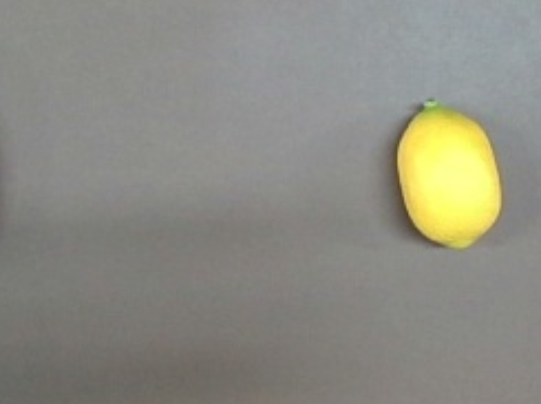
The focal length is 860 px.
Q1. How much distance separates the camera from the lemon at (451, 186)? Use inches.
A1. about 20.1 in

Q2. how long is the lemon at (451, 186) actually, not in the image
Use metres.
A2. about 0.090 m

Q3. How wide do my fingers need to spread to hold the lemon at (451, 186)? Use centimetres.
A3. about 5.8 cm

